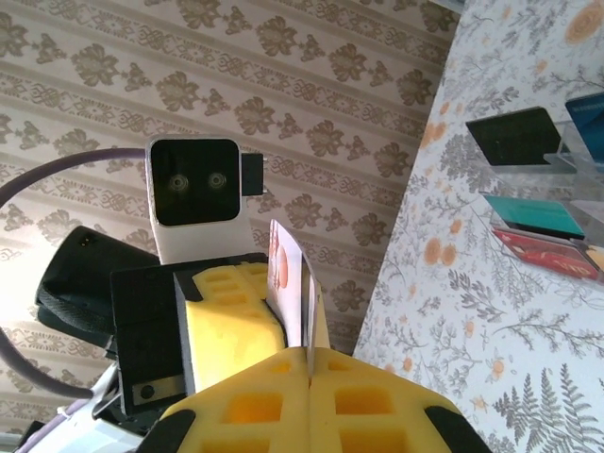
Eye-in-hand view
Operator: With respect to the gripper, is the red card seen at x=561, y=257 located on the left or on the right?
Robot: right
Operator: Report fingertip-to-teal card seen at x=545, y=214 range. (in cm)
Robot: approx. 26.7 cm
Operator: How far does the TCP still need to travel forward to reach the level of the red card seen at x=561, y=257? (in cm)
Robot: approx. 17.6 cm
